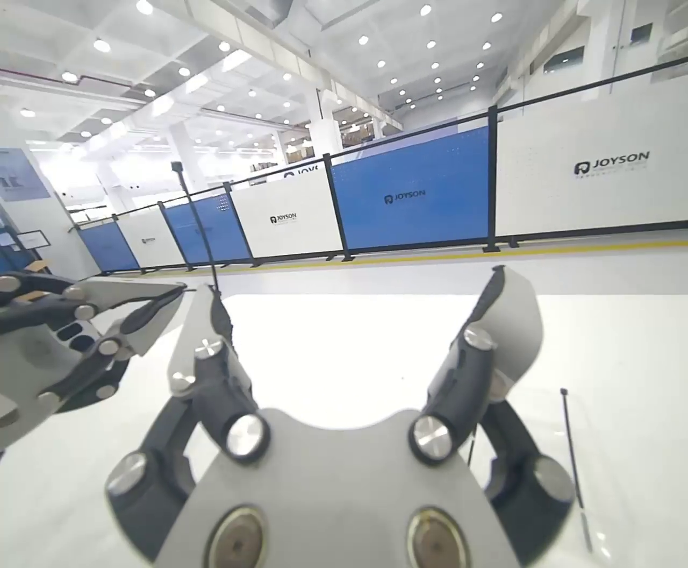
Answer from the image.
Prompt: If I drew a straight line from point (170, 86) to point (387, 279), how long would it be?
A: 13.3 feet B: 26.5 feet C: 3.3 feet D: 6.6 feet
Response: B: 26.5 feet

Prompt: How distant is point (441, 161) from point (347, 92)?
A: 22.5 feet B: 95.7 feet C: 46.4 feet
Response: A: 22.5 feet

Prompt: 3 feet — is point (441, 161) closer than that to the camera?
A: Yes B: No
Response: B: No

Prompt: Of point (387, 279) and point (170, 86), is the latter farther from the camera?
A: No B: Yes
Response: B: Yes

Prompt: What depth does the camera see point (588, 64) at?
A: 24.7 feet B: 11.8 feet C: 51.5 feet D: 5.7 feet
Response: B: 11.8 feet

